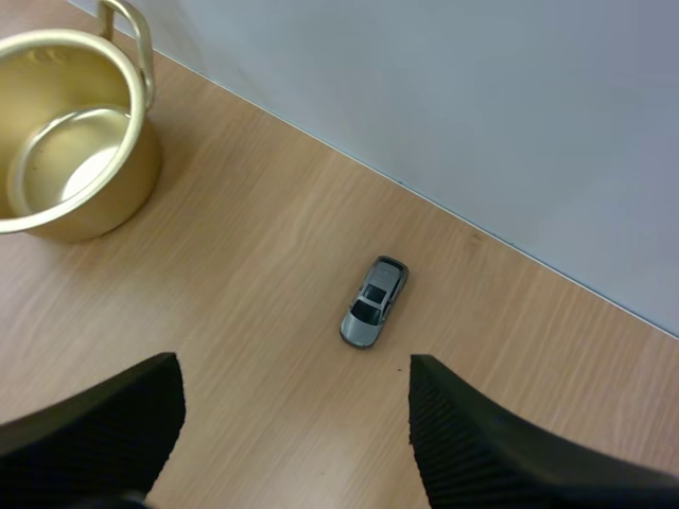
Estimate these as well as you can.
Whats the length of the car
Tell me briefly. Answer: About 2.6 in.
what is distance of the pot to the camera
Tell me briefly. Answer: Approximately 14.0 in.
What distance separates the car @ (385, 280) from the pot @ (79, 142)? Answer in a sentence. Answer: That's roughly 11.6 in.
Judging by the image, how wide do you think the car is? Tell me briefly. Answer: Approximately 1.0 in.
